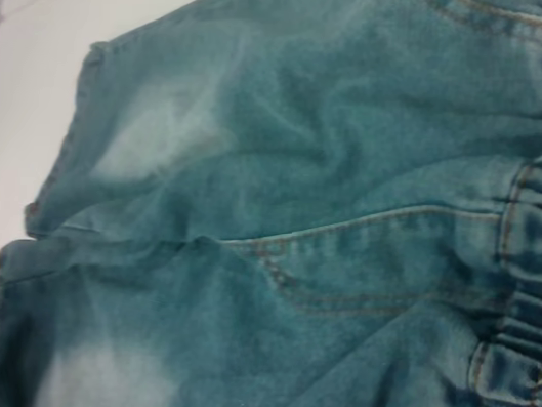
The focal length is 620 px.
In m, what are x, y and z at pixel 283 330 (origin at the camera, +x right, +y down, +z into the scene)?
(0.006, 0.062, 0.302)

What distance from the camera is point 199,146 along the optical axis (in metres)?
0.378

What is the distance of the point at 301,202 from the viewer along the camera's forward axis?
0.311 meters

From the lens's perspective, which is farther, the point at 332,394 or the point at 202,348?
the point at 202,348

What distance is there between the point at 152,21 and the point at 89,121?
102 mm

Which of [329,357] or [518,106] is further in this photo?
[329,357]

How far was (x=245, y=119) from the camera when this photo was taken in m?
0.349

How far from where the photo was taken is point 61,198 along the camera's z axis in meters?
0.511

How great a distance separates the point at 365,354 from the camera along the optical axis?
0.249m

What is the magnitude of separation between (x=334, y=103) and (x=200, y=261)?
0.126 meters

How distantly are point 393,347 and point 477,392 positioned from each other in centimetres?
3.8

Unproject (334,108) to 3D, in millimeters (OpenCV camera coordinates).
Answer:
(31, -47, 303)

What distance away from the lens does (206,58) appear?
1.380 feet

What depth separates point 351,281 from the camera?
0.278 m

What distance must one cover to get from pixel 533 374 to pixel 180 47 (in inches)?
13.25

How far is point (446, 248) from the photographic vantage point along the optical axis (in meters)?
0.244

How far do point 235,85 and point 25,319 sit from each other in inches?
11.00

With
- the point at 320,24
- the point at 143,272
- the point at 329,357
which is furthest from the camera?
the point at 143,272

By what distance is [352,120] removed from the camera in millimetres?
295

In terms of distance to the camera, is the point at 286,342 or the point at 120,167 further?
the point at 120,167

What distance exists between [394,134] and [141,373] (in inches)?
8.41

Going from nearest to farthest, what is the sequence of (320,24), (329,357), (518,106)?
(518,106)
(329,357)
(320,24)

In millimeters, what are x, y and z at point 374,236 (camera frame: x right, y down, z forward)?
(46, 15, 274)
